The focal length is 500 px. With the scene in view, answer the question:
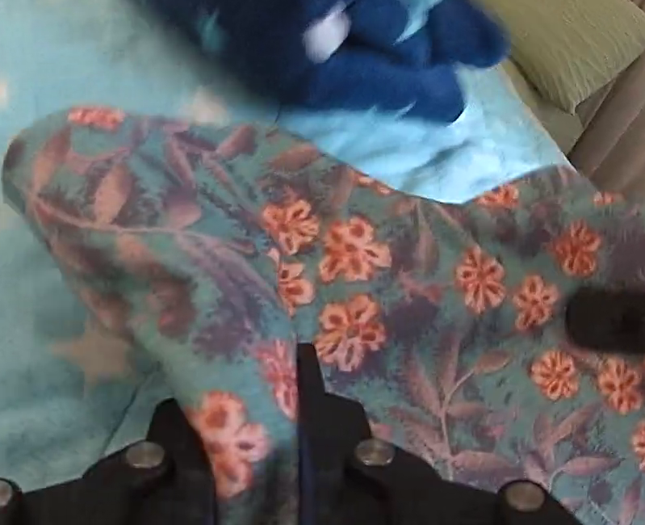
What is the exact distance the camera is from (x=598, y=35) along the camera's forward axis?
0.71m

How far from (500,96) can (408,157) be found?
37.2cm

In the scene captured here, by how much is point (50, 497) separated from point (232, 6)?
21.5 centimetres

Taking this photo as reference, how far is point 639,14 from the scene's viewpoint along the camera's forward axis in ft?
2.28

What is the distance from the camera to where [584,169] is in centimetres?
102.8

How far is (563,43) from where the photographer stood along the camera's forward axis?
28.97 inches

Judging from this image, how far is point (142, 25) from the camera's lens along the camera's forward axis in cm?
28.1

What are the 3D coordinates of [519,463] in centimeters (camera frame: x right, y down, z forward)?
(6.3, 6.3, 13.9)

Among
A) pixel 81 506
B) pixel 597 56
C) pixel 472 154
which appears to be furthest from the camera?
pixel 597 56

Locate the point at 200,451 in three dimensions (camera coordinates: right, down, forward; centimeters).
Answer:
(-2.1, 3.4, 8.2)

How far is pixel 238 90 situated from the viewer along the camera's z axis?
0.26 meters

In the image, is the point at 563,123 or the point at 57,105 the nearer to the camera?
the point at 57,105

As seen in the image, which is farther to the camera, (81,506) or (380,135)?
(380,135)

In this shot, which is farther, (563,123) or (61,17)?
(563,123)

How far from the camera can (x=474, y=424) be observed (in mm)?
147

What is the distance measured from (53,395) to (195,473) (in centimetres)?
8.3

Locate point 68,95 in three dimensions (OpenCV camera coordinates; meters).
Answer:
(-0.127, -0.084, 0.217)

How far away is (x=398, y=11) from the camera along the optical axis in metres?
0.23

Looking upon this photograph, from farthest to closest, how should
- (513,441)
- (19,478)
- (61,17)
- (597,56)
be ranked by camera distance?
(597,56) → (61,17) → (513,441) → (19,478)

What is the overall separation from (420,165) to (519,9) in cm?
67.2

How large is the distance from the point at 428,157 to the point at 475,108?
0.21 m

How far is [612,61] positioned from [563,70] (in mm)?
108

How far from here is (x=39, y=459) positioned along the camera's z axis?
4.71 inches
